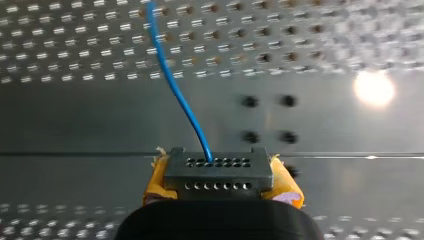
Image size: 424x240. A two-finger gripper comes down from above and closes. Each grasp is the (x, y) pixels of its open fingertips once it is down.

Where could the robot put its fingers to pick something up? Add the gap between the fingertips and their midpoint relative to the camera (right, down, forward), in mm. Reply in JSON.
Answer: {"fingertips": [[170, 133], [208, 80]], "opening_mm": 43, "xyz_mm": [-16, -13, 192]}

